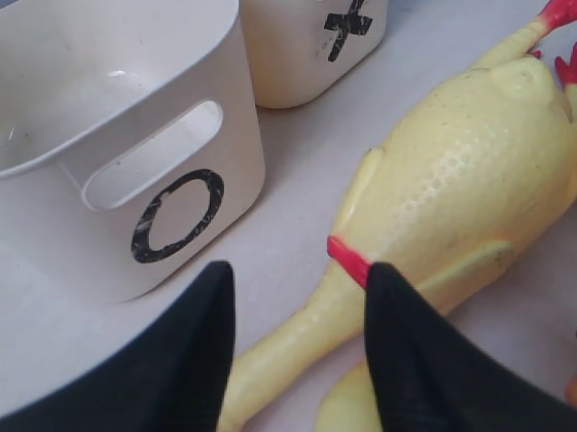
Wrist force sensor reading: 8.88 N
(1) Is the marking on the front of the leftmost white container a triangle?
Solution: No, the marking is a black circle.
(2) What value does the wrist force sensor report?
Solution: The wrist force sensor reports 8.88 N.
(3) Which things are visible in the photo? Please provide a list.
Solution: White containers, yellow rubber chickens, black gripper fingers, pale tabletop
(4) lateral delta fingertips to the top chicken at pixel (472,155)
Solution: 2.8 inches to the right
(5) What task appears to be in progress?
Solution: Sorting rubber chickens into marked containers
